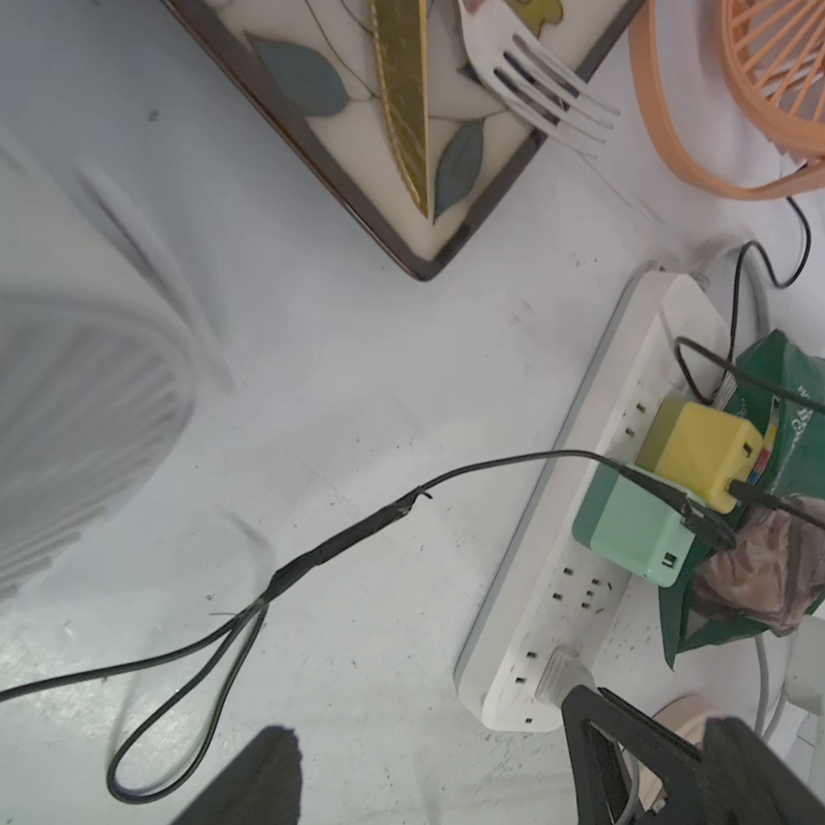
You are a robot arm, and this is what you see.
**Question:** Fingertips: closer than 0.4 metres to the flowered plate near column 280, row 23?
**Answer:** yes

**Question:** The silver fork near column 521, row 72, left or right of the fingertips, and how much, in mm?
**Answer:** right 19 millimetres

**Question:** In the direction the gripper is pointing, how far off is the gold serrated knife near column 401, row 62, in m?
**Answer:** about 0.129 metres

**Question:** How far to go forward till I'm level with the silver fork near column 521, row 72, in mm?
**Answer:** about 162 millimetres

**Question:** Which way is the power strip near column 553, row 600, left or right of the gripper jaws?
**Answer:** right

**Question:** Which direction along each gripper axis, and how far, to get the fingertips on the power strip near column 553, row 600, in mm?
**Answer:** right 44 millimetres; down 102 millimetres; forward 143 millimetres

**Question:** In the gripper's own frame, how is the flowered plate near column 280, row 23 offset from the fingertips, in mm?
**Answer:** left 50 millimetres; up 117 millimetres; forward 111 millimetres

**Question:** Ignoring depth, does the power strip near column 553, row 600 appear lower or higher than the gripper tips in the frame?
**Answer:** higher

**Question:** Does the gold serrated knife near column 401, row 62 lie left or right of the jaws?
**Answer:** left

